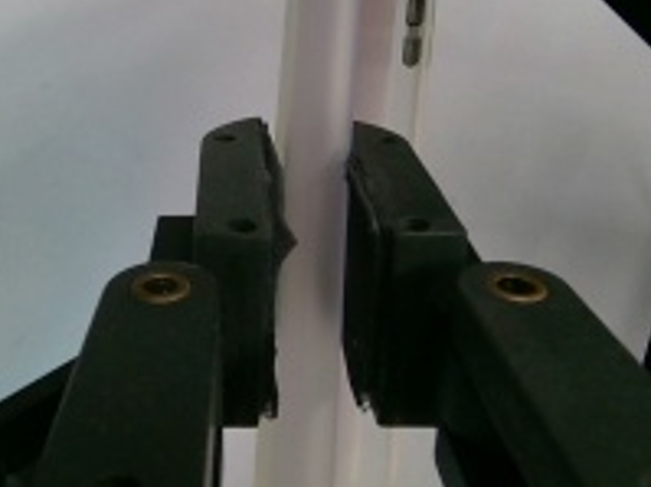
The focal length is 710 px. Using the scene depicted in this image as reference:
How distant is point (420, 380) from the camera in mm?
88

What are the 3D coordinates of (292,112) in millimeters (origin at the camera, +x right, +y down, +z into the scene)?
(-5, -21, 110)

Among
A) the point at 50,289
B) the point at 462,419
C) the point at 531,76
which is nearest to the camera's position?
the point at 462,419

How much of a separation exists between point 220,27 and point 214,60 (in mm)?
20

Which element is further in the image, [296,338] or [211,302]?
[296,338]

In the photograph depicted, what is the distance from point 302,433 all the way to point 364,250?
32 millimetres

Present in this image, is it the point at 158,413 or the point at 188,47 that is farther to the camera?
the point at 188,47

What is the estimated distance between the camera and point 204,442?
0.182 ft

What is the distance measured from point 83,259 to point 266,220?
15.0 centimetres

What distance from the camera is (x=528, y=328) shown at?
7.2cm

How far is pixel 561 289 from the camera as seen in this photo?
0.260 ft

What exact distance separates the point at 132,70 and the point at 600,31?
0.365 metres

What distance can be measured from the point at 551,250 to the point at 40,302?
0.247 metres

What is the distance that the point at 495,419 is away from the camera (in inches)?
2.70

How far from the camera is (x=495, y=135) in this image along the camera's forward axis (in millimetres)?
375

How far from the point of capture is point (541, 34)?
45.1cm

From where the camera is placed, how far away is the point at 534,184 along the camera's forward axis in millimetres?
376

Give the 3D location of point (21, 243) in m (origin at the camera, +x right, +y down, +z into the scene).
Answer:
(-0.093, 0.000, 0.209)

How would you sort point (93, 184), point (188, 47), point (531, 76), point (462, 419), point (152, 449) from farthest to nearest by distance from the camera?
1. point (531, 76)
2. point (188, 47)
3. point (93, 184)
4. point (462, 419)
5. point (152, 449)

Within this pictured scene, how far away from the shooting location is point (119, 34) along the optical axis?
0.262 m

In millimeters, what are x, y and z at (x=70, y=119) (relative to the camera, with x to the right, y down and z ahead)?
(-88, -43, 236)

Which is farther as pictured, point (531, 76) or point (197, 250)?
point (531, 76)

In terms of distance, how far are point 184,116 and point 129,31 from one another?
41mm
